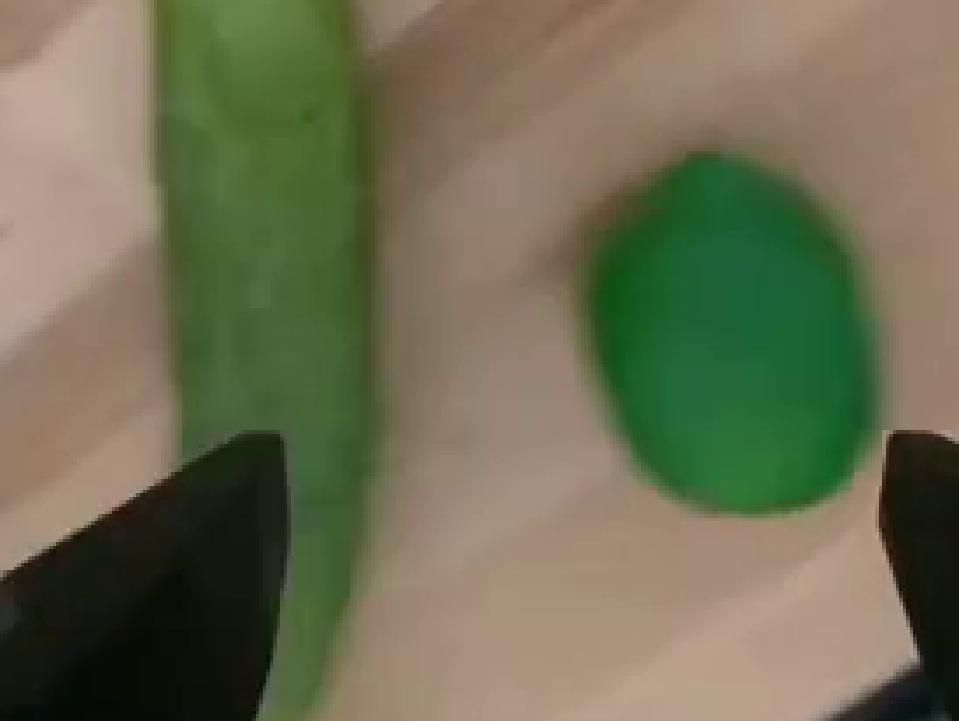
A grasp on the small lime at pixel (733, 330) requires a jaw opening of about 4.5 cm.
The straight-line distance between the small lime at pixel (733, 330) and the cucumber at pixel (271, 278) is 7.0 cm.
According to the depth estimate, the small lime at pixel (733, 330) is 17.2 cm from the camera.
